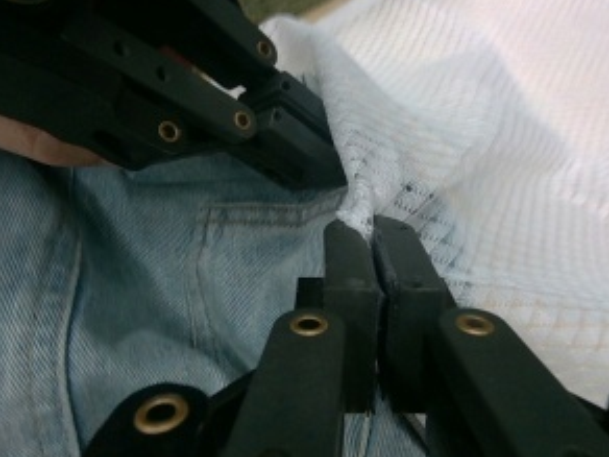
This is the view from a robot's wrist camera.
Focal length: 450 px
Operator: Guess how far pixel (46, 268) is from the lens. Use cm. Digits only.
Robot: 16.5
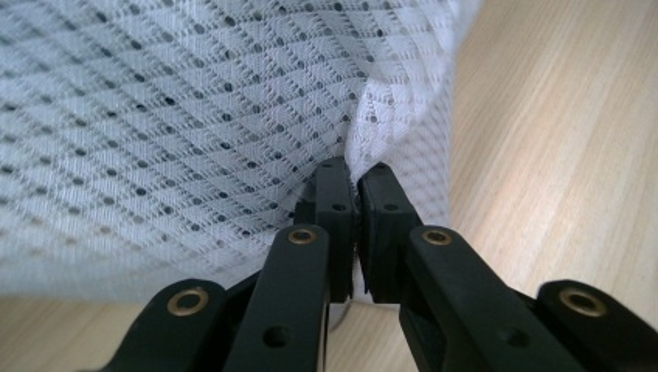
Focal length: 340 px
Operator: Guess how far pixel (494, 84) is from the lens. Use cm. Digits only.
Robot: 17.9
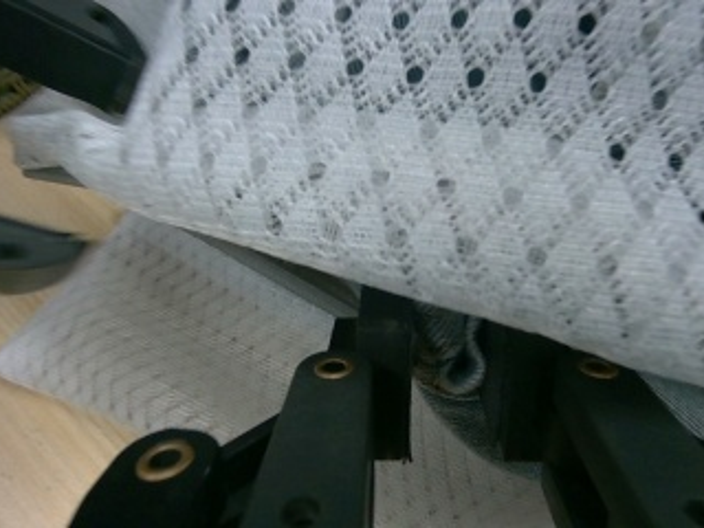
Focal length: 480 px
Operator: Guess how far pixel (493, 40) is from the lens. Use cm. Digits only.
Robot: 6.9
